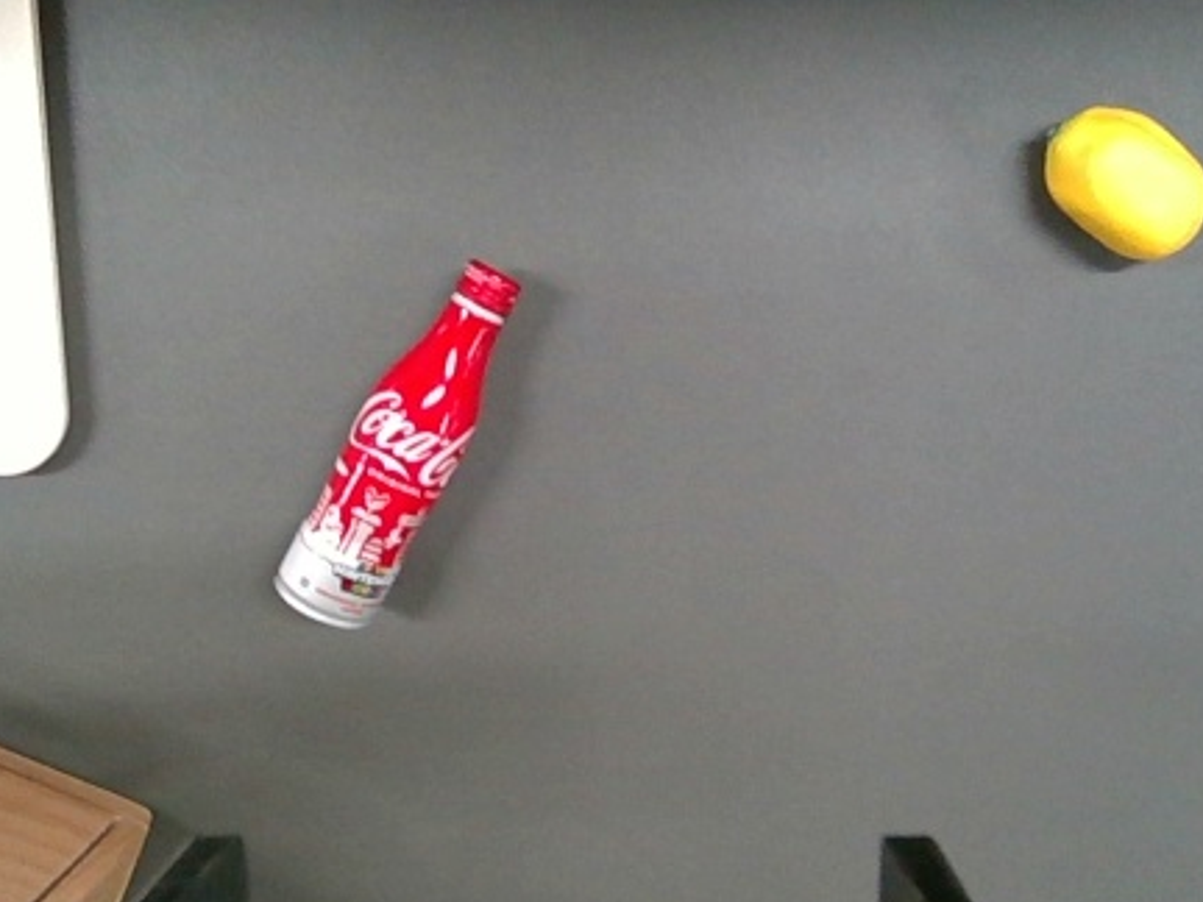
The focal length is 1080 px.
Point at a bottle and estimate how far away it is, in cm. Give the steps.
Position in the image: (394, 452)
Endpoints: (316, 619), (496, 267)
Size in pixels = √((496 − 316)² + (619 − 267)²) = 395 px
Physical size ≈ 19.0 cm
Depth = focal length × physical size / size in pixels = 1080 × 19.0 / 395 = 51.9 cm
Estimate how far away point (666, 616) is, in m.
0.562
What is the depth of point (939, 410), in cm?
54.1
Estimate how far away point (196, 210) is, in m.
0.525
